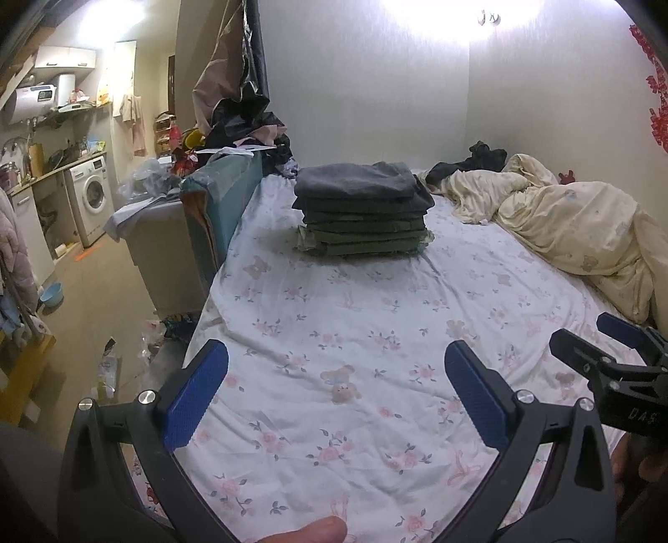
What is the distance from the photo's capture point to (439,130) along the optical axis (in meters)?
1.606

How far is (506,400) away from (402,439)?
0.852 feet

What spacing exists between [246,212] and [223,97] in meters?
0.736

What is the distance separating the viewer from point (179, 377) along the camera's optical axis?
0.075 m

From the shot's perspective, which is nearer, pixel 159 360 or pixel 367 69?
pixel 159 360

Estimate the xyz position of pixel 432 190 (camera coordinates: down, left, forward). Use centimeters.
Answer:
(-41.0, -51.3, 124.4)

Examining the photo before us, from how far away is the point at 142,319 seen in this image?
1.000 meters

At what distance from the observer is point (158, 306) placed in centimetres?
85.9

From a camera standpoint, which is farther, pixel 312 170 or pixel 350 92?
pixel 350 92

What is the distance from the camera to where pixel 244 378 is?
32.2 centimetres

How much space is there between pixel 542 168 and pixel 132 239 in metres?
1.763

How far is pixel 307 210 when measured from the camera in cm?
54.3

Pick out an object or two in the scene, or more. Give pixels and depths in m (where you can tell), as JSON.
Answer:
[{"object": "crumpled cream duvet", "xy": [576, 226]}, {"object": "washing machine", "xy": [90, 196]}, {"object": "teal headboard-like panel", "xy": [221, 196], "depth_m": 0.519}, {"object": "dark garment", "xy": [480, 161], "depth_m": 1.210}, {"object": "bed", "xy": [376, 318], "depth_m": 0.460}]

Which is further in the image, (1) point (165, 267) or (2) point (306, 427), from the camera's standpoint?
(1) point (165, 267)

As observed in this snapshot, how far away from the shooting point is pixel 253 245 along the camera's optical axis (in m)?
0.610

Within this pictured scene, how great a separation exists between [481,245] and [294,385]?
665 mm

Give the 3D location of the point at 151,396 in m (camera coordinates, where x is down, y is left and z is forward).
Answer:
(0.043, 0.062, 0.062)

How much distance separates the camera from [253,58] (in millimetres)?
878
